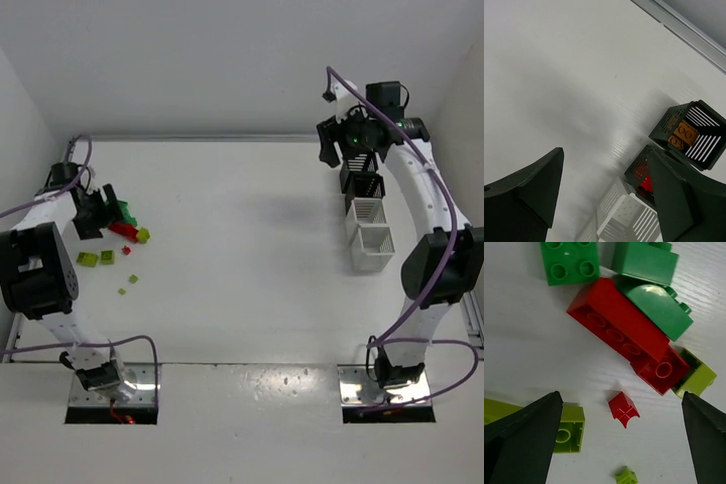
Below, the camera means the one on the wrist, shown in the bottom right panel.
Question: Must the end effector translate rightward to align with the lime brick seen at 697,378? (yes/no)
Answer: yes

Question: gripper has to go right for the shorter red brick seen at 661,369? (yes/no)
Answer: yes

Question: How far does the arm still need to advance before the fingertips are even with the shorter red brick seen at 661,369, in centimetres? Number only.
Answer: 4.1

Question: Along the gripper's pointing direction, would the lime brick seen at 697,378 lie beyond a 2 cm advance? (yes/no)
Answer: yes

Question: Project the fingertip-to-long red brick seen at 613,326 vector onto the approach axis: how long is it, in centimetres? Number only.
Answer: 4.4

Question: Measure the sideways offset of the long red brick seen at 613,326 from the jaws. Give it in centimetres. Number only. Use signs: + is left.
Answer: +0.5

